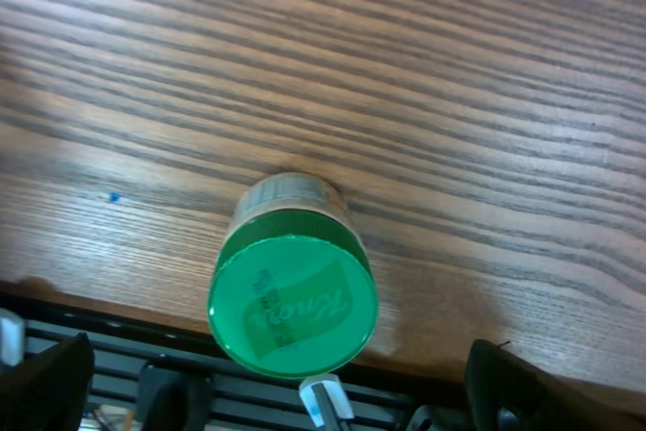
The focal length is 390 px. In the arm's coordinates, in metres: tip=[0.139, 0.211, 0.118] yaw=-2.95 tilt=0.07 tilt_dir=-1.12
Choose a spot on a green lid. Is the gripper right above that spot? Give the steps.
Green lid: pixel (291, 299)
Spot straight below the gripper: (281, 262)
Gap right in the image ≈ 0.004 m
Gap up in the image ≈ -0.016 m
Image right, in the arm's axes = (cos(yaw), sin(yaw)) = (cos(-2.95), sin(-2.95)) = (-0.982, -0.190)
Image up, in the arm's axes = (-sin(yaw), cos(yaw)) = (0.190, -0.982)
Move = gap right × image right + gap up × image up = 0.004 × (-0.982, -0.190) + (-0.016) × (0.190, -0.982) = (-0.007, 0.015) m
Goal = tip + move = (0.139, 0.211) + (-0.007, 0.015) = (0.132, 0.226) m
Distance to move = √((-0.007)² + 0.015²) = 0.017 m
Lined up (within 0.02 m)? 0.017 < 0.02, so yes
